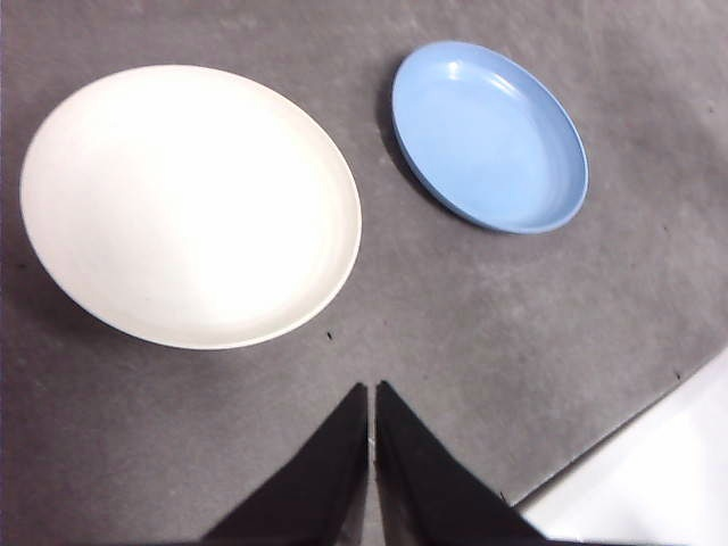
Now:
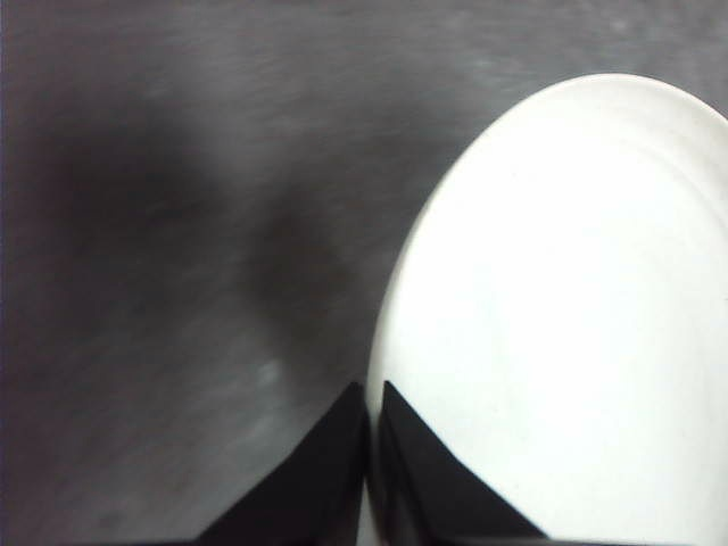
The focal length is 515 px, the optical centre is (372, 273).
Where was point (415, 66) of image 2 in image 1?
out of view
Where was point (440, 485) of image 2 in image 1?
on the gripper
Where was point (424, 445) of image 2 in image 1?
on the gripper
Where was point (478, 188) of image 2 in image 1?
out of view
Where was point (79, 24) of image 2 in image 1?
out of view
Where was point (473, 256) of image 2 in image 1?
out of view
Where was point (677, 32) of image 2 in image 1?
out of view
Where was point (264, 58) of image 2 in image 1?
out of view
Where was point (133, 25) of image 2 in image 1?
out of view
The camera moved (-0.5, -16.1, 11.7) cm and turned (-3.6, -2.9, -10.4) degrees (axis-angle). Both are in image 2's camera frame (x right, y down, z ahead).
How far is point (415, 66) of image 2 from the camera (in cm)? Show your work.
Same point in image 1: out of view, so can't triangulate
Depth ≈ 34.2 cm
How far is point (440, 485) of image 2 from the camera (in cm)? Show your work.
Same point in image 1: it moves with the camera, so can't triangulate
Depth ≈ 7.9 cm
